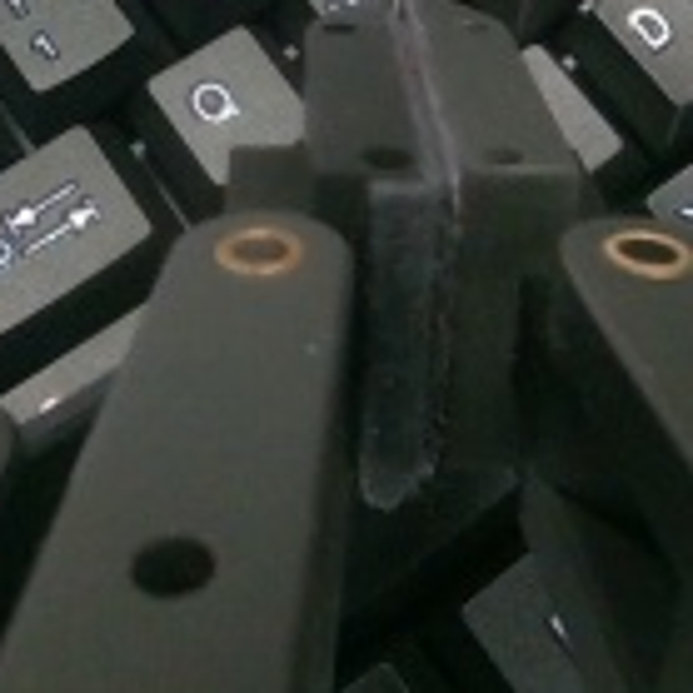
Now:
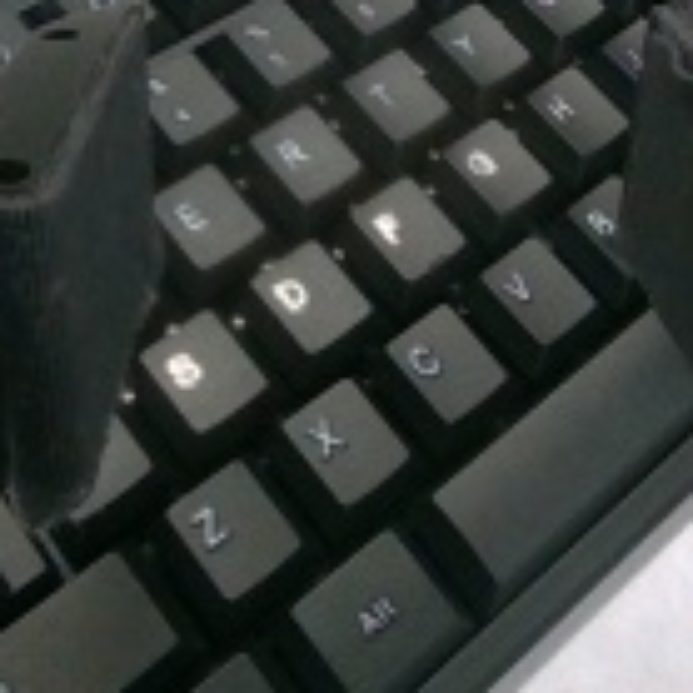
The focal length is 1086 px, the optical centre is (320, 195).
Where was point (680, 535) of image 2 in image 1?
out of view
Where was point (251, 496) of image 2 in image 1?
hidden
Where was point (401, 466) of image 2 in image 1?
out of view
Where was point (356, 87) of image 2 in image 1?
out of view
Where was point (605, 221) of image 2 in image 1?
out of view
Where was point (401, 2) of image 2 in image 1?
out of view
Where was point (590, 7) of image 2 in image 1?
out of view
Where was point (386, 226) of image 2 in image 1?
out of view
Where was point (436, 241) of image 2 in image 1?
out of view
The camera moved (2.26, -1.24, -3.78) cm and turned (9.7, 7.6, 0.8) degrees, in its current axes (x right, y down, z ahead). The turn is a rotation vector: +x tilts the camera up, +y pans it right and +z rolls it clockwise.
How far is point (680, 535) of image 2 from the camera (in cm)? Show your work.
Same point in image 1: out of view, so can't triangulate
Depth by eye ≈ 16.4 cm
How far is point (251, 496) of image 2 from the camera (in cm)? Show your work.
Same point in image 1: hidden, so can't triangulate
Depth by eye ≈ 14.0 cm
